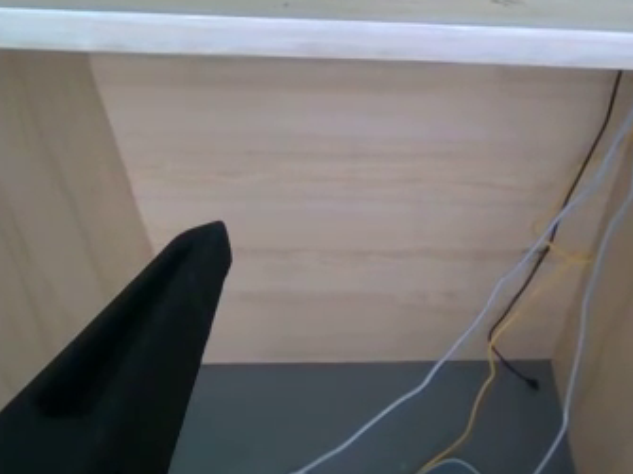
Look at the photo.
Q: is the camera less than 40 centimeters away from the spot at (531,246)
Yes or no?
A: No
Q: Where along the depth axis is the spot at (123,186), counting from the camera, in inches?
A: 38.6 inches
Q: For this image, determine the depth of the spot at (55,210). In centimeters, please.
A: 79.9 centimeters
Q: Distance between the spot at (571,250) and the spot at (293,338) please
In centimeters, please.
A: 56.1 centimeters
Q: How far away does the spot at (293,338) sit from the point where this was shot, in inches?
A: 48.9 inches
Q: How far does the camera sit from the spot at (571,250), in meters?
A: 1.012 meters
